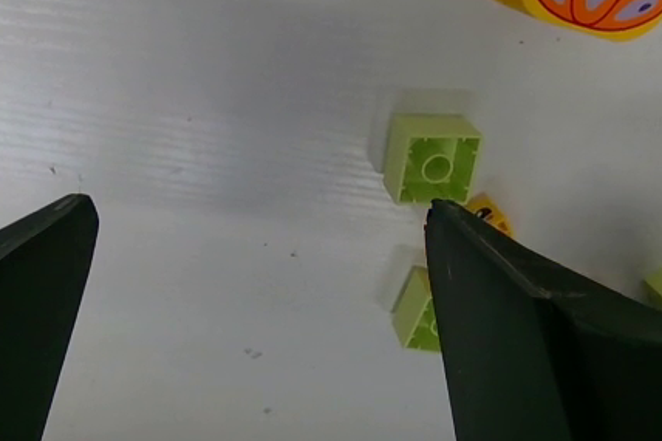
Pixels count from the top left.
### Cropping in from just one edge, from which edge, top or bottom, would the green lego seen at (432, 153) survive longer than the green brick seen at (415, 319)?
Bottom

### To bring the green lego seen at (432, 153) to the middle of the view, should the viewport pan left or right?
Right

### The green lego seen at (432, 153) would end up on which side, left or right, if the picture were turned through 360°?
Right

